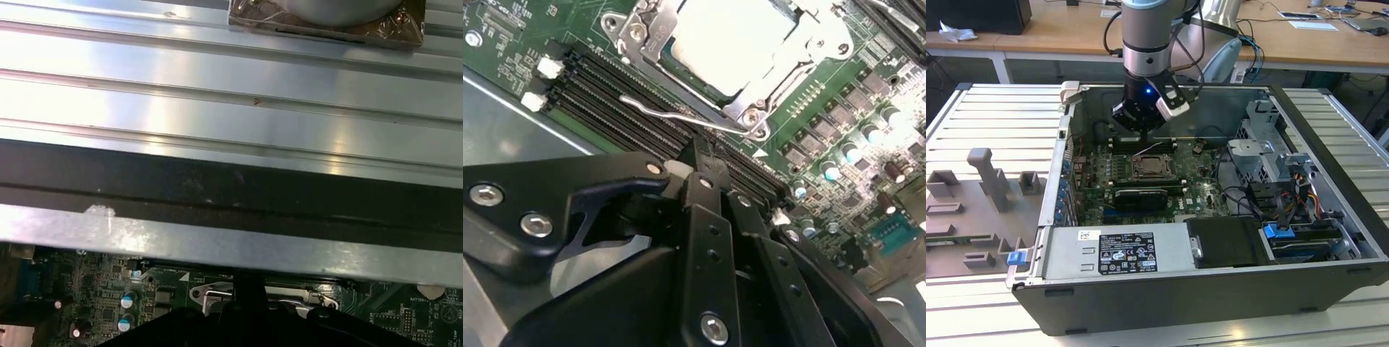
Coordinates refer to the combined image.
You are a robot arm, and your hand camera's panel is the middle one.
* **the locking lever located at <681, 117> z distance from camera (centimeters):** 18.3
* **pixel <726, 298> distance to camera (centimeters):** 7.1
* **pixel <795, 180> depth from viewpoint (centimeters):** 20.7
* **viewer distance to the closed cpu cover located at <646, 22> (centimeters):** 15.7
